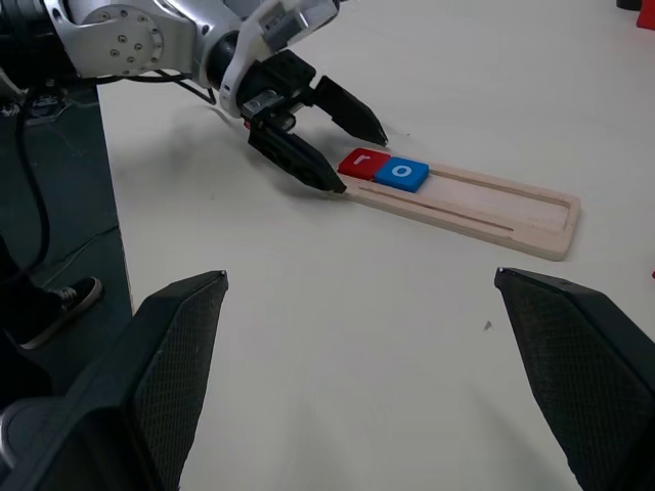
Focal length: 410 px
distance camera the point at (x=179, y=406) 70 millimetres
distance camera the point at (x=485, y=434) 154 millimetres
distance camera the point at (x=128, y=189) 325 millimetres
